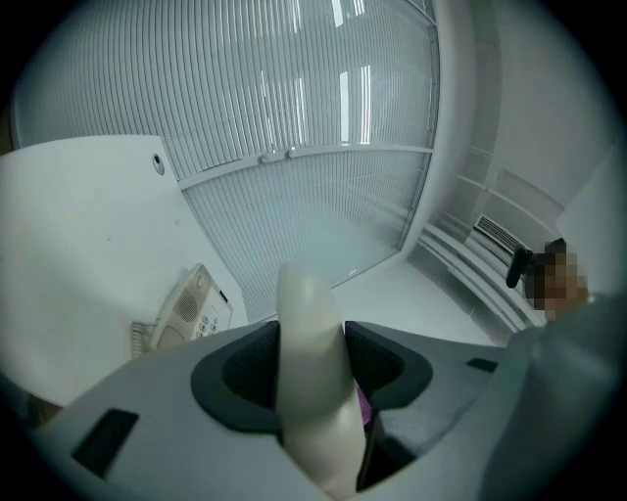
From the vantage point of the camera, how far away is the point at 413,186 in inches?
41.80

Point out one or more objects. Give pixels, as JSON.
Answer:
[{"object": "cream handset", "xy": [306, 314]}]

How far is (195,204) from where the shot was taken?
18.95 inches

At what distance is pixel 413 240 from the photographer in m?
1.578

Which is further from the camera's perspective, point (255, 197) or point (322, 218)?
point (322, 218)

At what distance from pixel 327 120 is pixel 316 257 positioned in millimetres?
783

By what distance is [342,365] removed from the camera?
0.081 metres

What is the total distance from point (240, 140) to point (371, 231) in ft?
3.385

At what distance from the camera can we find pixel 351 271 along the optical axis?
52.73 inches

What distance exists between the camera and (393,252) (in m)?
1.570

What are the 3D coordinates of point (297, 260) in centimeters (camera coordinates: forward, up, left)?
(93.4, -7.7, 12.3)

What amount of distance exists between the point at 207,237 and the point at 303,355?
70.3 centimetres

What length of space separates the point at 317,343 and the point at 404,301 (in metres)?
1.609

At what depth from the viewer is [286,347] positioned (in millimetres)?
82

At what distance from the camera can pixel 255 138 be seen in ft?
1.460

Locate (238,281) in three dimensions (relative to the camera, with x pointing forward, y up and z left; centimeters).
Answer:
(80.5, -19.4, 46.2)

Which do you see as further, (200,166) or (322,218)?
(322,218)

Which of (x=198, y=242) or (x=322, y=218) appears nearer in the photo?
(x=198, y=242)
